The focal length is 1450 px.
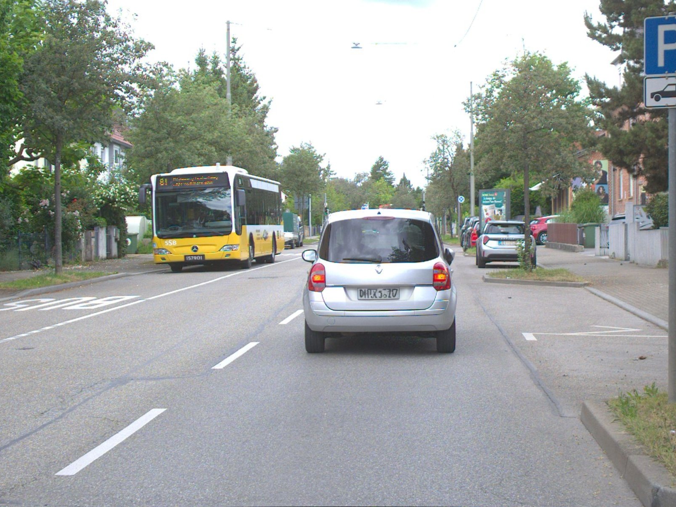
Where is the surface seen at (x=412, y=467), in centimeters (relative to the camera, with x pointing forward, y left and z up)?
(888, -46, -130)

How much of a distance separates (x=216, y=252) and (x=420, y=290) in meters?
27.5

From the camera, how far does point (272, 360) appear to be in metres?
14.8

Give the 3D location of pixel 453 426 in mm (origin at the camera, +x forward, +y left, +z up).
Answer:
(10334, -820, -1222)

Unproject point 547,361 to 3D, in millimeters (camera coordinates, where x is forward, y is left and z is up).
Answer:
(14657, -2124, -1086)

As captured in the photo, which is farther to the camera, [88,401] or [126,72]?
[126,72]

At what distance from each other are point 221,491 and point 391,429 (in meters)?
2.43

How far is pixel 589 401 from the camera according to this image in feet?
37.6

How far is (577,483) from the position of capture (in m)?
8.26

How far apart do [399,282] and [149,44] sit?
864 inches

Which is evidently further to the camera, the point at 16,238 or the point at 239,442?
the point at 16,238

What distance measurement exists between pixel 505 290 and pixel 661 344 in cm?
1103

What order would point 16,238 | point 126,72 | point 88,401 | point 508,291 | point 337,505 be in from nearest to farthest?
1. point 337,505
2. point 88,401
3. point 508,291
4. point 126,72
5. point 16,238

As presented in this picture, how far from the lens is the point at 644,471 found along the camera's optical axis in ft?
26.4

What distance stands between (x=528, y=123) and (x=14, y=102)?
38.9 ft

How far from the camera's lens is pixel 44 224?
4514cm

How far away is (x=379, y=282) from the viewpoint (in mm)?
14855

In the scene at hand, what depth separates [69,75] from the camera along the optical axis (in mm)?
33738

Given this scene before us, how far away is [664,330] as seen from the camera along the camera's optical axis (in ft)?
62.4

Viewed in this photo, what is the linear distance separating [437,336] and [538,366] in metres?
1.63

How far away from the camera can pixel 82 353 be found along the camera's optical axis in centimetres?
1584

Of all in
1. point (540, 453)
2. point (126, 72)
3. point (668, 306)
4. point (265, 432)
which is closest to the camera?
point (540, 453)

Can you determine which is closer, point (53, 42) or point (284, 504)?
point (284, 504)
